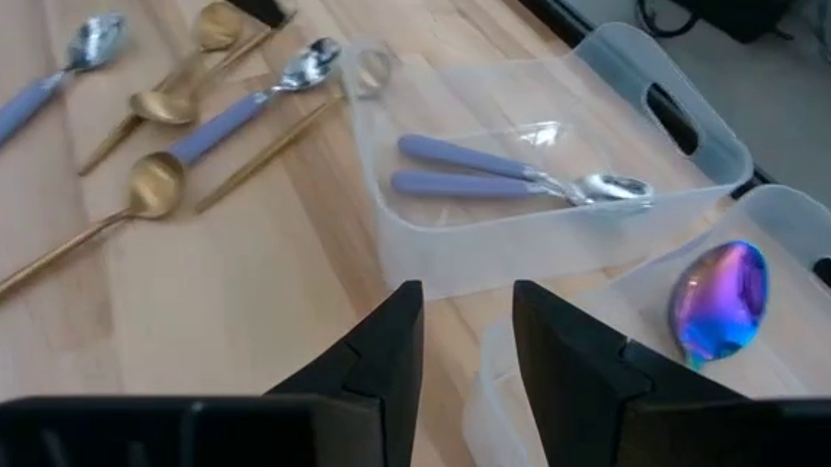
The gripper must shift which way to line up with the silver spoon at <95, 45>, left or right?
Left
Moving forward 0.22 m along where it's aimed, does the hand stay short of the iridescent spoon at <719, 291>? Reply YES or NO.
NO
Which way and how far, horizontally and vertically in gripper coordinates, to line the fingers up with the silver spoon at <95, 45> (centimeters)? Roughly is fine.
Left by 25 cm, up by 5 cm
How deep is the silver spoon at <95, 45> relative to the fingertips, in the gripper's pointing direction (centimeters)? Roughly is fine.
25 cm
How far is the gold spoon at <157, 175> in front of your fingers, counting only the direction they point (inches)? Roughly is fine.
6 in
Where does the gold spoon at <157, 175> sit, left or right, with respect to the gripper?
Left
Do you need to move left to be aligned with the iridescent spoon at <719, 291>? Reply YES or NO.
NO
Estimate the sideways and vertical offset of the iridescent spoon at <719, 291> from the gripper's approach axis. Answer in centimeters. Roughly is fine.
Right by 13 cm, down by 6 cm
